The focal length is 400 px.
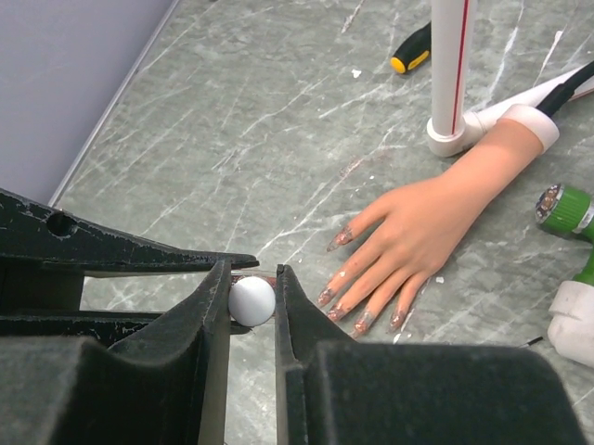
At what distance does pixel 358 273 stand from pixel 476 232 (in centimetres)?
12.1

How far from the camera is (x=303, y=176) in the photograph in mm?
471

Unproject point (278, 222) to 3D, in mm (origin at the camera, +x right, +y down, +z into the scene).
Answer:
(-22, 0, 465)

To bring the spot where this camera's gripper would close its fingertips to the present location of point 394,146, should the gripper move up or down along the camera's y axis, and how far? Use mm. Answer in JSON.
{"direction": "up", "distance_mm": 102}

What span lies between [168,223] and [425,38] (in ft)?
1.222

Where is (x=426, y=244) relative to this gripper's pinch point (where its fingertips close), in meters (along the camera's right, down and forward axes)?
(0.132, 0.002, 0.225)

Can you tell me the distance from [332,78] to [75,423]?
1.655 feet

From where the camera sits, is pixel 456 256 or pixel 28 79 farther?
pixel 28 79

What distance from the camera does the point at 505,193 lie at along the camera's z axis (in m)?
0.401

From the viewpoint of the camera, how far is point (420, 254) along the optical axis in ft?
1.234

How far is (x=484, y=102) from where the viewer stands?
43.2cm

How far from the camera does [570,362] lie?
35.0 cm

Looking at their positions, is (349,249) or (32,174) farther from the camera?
(32,174)

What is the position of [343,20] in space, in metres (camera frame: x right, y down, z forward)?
(0.059, -0.257, 0.514)

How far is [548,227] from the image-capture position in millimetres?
365

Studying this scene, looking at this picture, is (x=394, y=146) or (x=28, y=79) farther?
(x=28, y=79)

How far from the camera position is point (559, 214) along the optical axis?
0.351 meters

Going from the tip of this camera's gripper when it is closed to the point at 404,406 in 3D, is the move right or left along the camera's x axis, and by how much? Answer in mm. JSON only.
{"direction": "right", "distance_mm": 24}

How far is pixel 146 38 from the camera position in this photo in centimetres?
65.8

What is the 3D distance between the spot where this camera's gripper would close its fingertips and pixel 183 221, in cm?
38.0

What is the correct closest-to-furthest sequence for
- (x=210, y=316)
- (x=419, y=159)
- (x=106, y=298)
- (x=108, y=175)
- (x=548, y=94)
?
(x=210, y=316), (x=548, y=94), (x=419, y=159), (x=106, y=298), (x=108, y=175)

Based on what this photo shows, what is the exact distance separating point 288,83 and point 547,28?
0.934 feet

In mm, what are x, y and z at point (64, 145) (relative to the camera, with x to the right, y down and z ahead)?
(-371, -124, 615)

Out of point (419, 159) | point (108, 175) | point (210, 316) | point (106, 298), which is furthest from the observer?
point (108, 175)

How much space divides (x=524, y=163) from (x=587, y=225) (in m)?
0.071

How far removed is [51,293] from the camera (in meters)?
0.146

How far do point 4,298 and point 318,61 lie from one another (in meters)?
0.462
